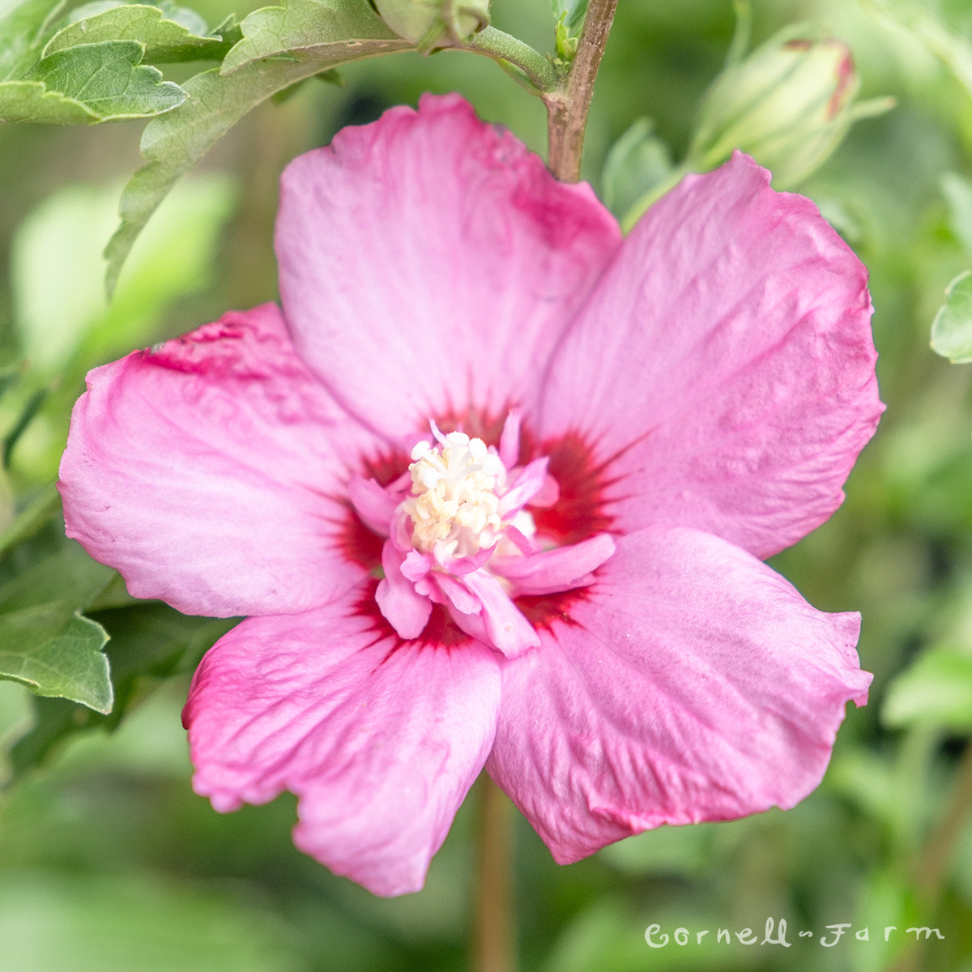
distance camera to the rose of sharon flower seen at (497,499) ... 0.20 m
the rose of sharon flower seen at (497,499) ↔ the pink petal seen at (722,364) distance ... 0.03 m
the pink petal seen at (722,364) z-depth ... 0.19 m
estimated depth of the serrated leaf seen at (210,125) ... 0.18 m
